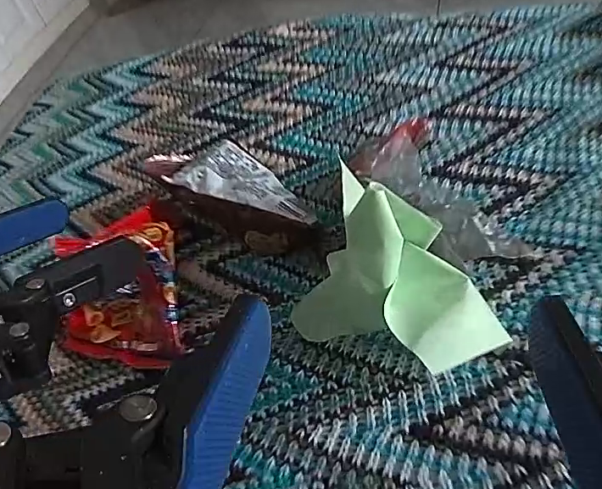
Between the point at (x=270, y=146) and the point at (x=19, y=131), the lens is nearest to the point at (x=270, y=146).
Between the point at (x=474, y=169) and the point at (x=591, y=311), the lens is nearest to the point at (x=591, y=311).
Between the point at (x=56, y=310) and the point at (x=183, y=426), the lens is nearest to the point at (x=183, y=426).
